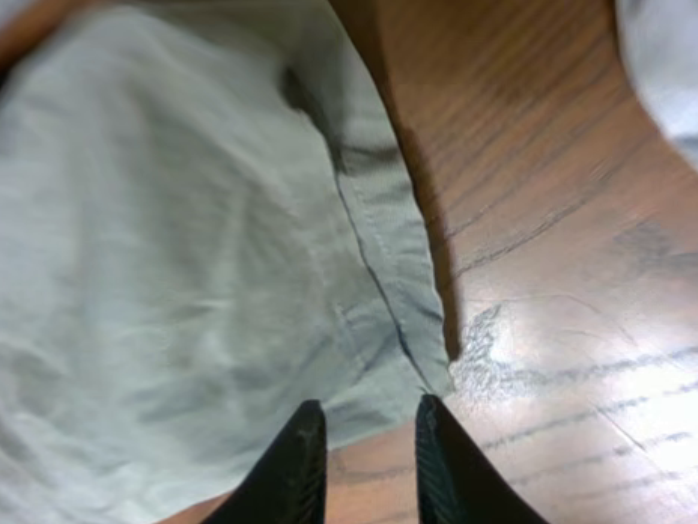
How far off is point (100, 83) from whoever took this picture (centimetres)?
~20.4 centimetres
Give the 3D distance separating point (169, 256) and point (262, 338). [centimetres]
~5.6 centimetres
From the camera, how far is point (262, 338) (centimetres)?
~22.2 centimetres
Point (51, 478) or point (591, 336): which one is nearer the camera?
point (591, 336)
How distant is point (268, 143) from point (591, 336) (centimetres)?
~14.1 centimetres
